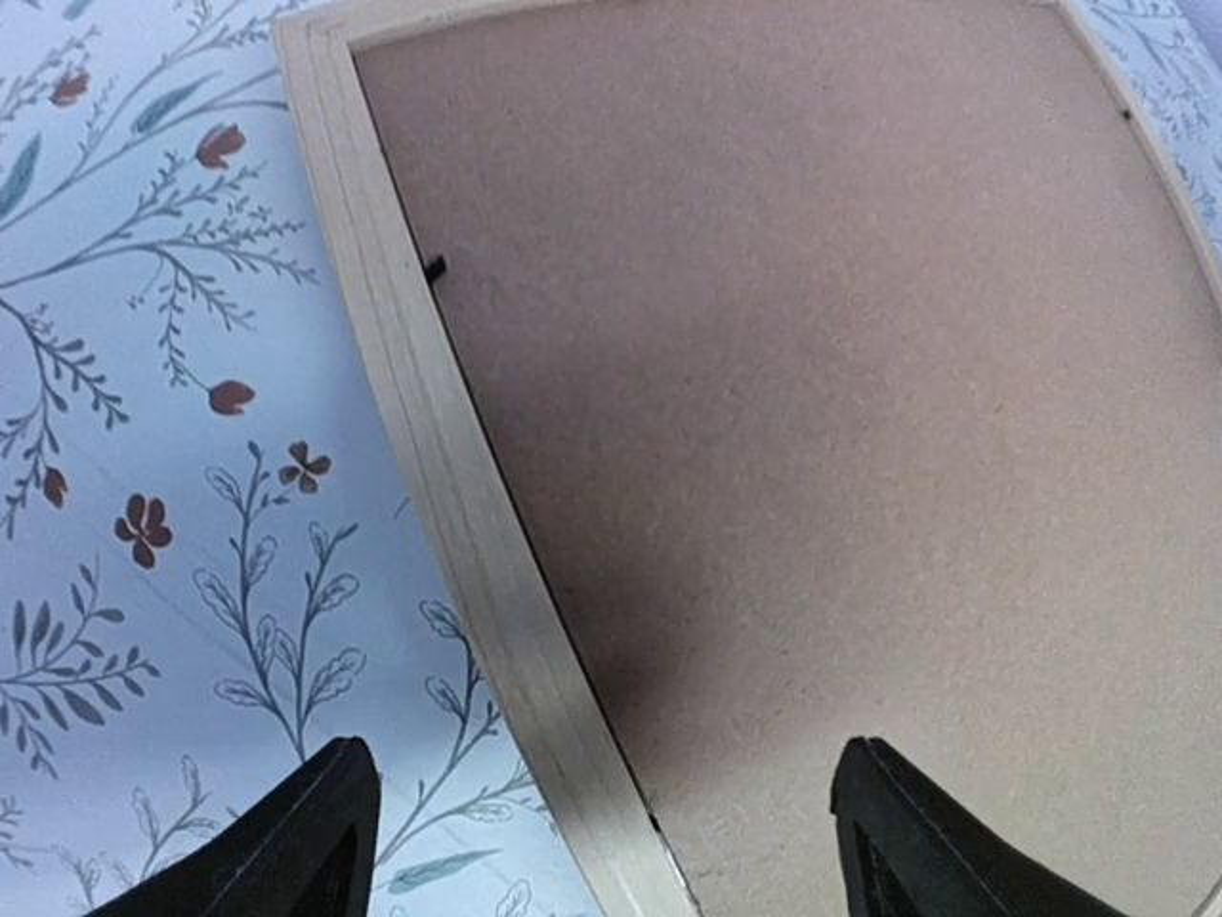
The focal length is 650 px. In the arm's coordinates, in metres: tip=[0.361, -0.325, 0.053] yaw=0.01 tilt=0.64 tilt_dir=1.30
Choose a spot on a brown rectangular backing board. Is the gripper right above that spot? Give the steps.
Brown rectangular backing board: at (825, 300)
Spot straight below the gripper: (582, 738)
Error right in the picture ~ 0.060 m
Error up in the picture ~ 0.095 m
Picture right, in the arm's axes = (cos(yaw), sin(yaw)) = (cos(0.01), sin(0.01)) = (1.000, 0.010)
Picture up, in the arm's axes = (-sin(yaw), cos(yaw)) = (-0.010, 1.000)
Move = error right * picture right + error up * picture up = 0.060 * (1.000, 0.010) + 0.095 * (-0.010, 1.000) = (0.059, 0.096) m
Goal = tip + move = (0.361, -0.325) + (0.059, 0.096) = (0.420, -0.229) m
Distance to move = sqrt(0.059**2 + 0.096**2) = 0.113 m
Lined up (within 0.02 m)? 0.113 >= 0.02, so no
